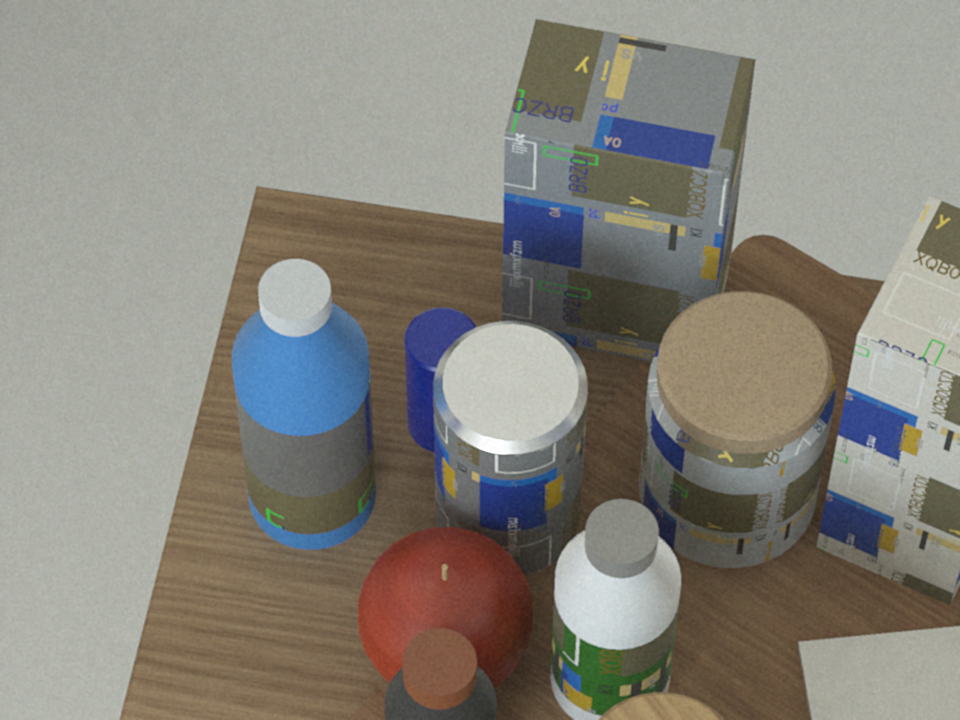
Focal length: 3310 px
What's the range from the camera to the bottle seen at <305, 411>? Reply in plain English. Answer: In camera coordinates, the bottle seen at <305, 411> has a depth of 1.40m.
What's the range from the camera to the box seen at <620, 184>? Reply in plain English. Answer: In camera coordinates, the box seen at <620, 184> has a depth of 1.44m.
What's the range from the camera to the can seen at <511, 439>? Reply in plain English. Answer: In camera coordinates, the can seen at <511, 439> has a depth of 1.40m.
